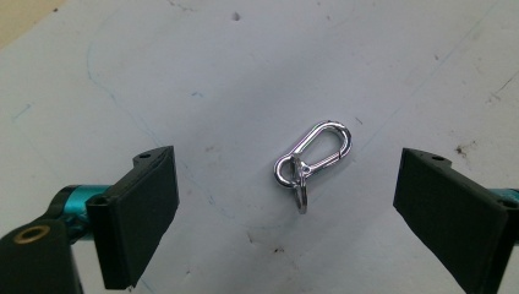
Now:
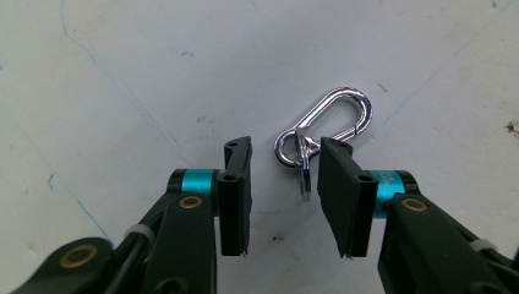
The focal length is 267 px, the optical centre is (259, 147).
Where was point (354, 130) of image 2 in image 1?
[338, 155]
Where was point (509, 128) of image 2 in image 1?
[458, 150]
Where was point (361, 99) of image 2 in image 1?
[343, 130]
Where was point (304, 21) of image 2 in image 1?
[293, 68]
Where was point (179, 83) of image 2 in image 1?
[190, 119]
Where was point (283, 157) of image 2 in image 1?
[281, 178]
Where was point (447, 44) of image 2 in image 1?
[405, 86]
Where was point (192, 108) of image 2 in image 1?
[202, 139]
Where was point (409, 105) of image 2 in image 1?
[381, 134]
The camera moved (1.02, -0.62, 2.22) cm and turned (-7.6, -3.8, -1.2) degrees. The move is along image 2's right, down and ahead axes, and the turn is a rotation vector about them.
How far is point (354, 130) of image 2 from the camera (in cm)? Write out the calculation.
Match in image 1: (338, 155)
Lens distortion: small
Without the rotation = (338, 155) rotated by (7.6, 3.8, 1.2) degrees = (358, 121)
Parallax in y = 121 − 130 = -9 px, too small to triangulate
Estimated depth ≈ 12.3 cm
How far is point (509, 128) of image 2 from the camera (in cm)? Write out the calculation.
Match in image 1: (458, 150)
Lens distortion: small
Without the rotation = (458, 150) rotated by (7.6, 3.8, 1.2) degrees = (489, 118)
Parallax in x = 489 − 509 = -20 px
Pixels from centre = 489 − 259 = 230 px
Depth = (focal length × move right − pixels from centre × move ahead) / parallax = (267 × 1.02 − 230 × 2.22) / (-20) = (272.34 − 510.6) / (-20) = -238.26 / (-20) = 11.9 cm
